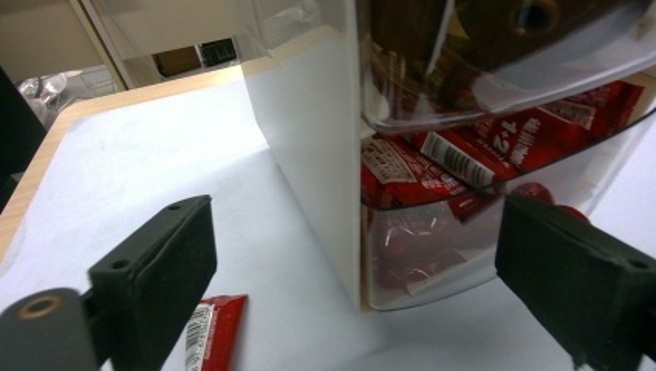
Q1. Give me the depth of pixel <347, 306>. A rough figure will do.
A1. 0.15 metres

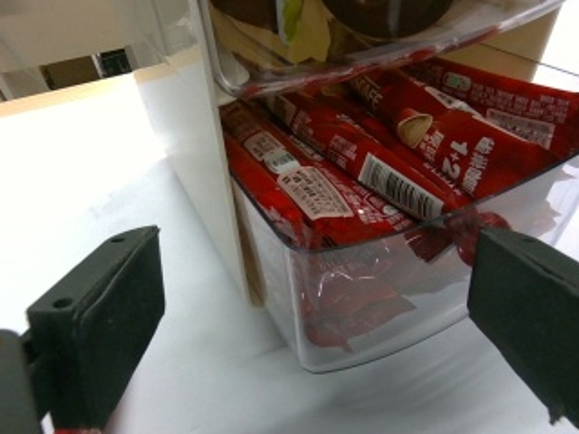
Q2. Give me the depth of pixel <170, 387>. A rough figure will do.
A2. 0.15 metres

